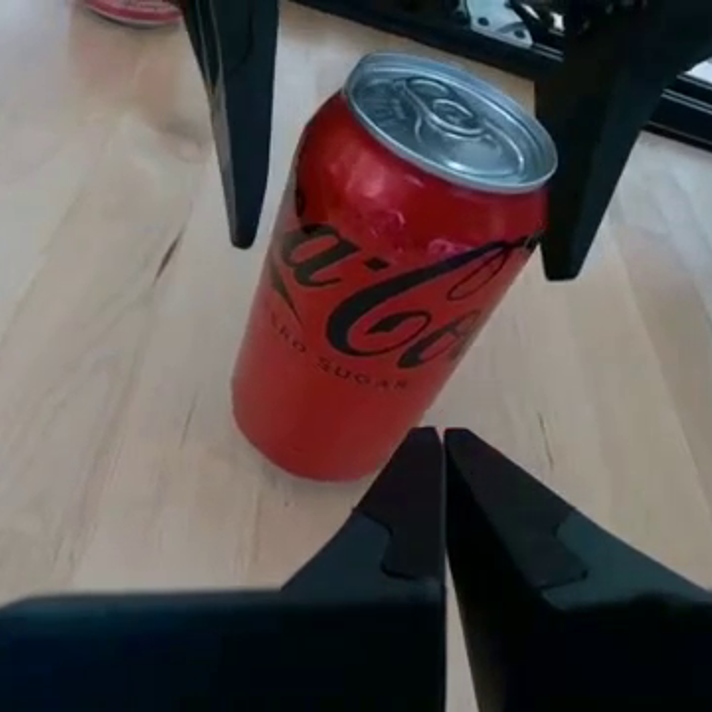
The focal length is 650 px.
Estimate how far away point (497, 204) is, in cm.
13.4
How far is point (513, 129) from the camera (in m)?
0.146
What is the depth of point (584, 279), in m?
0.344
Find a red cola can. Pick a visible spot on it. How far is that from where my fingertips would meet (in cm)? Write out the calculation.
Where the fingertips would meet: pixel (438, 464), depth ≈ 10.9 cm
Red cola can: pixel (412, 210), depth ≈ 13.0 cm
Ahead = object depth − fingertip depth = 13.0 − 10.9 = 2.1 cm
Right of the fingertips ≈ -0.3 cm
Down from the fingertips ≈ -4.7 cm
Distance = √(ahead² + right² + down²) = √(2.1² + (-0.3)² + (-4.7)²) = 5.2 cm
